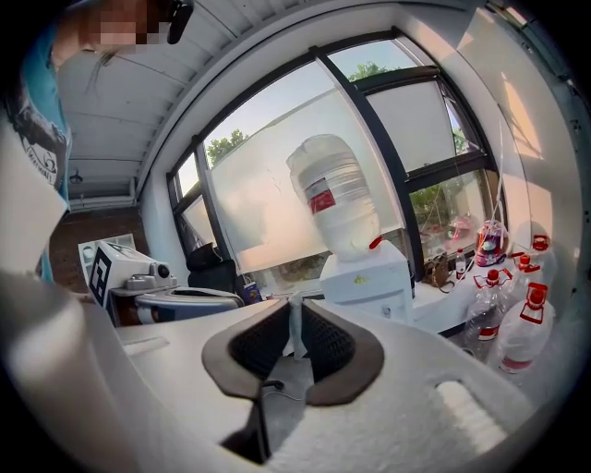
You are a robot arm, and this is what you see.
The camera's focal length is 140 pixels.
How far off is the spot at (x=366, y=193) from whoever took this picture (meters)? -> 0.423 m
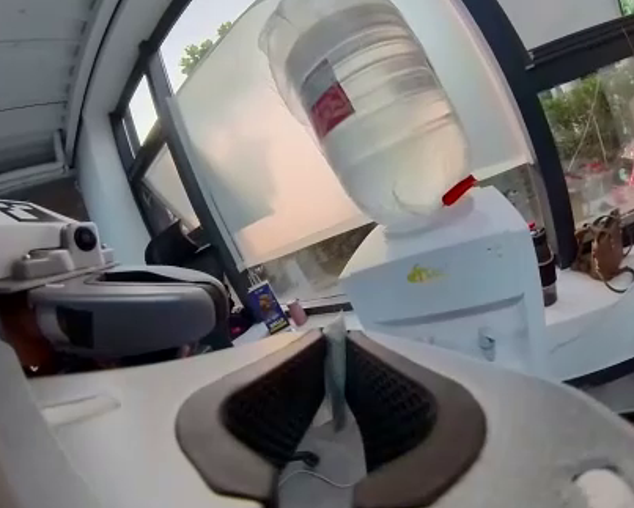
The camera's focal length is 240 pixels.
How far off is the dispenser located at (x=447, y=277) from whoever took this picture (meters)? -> 0.305 m
